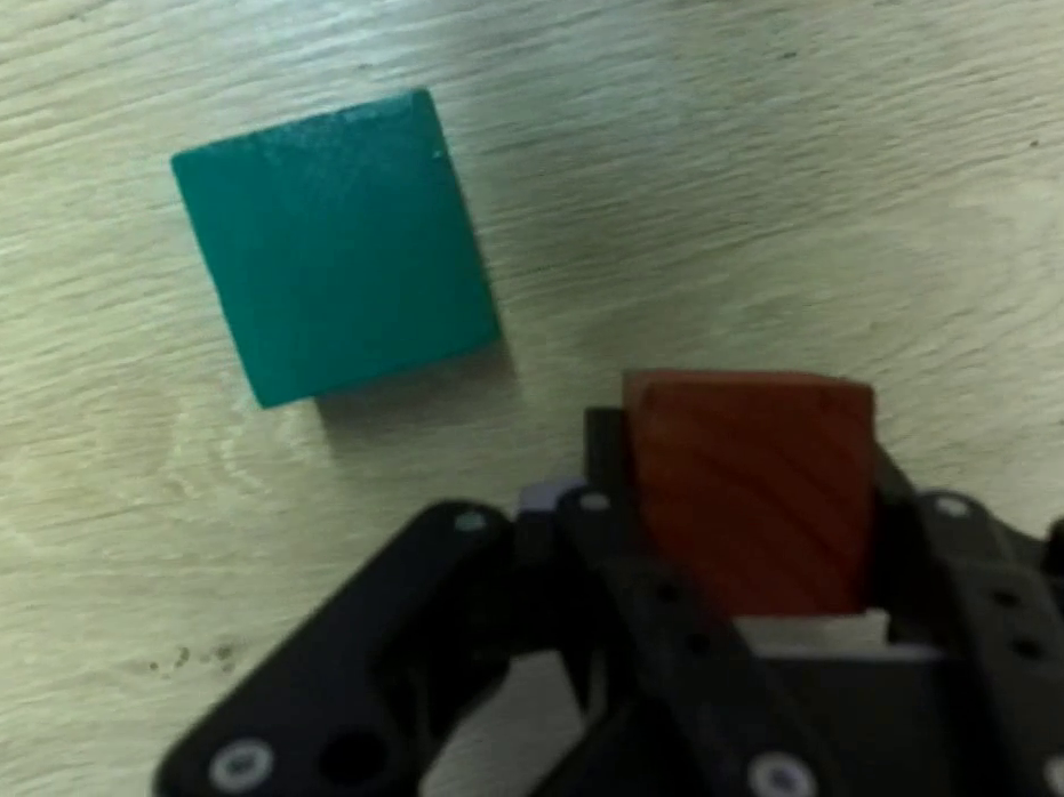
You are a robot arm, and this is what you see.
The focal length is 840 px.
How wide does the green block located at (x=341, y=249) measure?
Approximately 4.9 centimeters

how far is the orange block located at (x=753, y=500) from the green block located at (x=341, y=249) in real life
Approximately 8.8 centimeters

